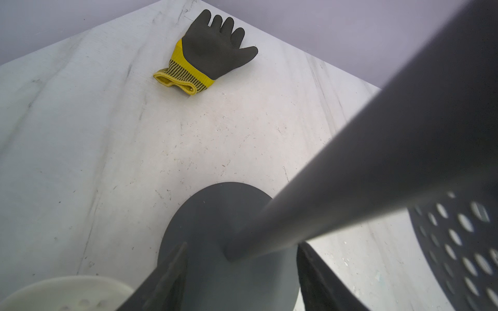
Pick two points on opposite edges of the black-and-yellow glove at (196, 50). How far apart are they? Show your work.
Actual size ≈ 8.9 cm
Opposite edges: (182, 38), (223, 74)
Apparent size = √((223 - 182)² + (74 - 38)²) = 55 px
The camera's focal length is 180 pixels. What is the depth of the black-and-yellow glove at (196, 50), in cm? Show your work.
Depth = focal length × actual size / apparent size = 180 × 8.9 / 55 = 29.1 cm
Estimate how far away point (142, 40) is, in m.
0.316
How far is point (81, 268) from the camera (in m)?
0.146
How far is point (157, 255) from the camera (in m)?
0.162
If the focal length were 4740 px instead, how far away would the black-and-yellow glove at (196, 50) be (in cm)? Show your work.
Depth = focal length × actual size / apparent size = 4740 × 8.9 / 55 = 767.0 cm
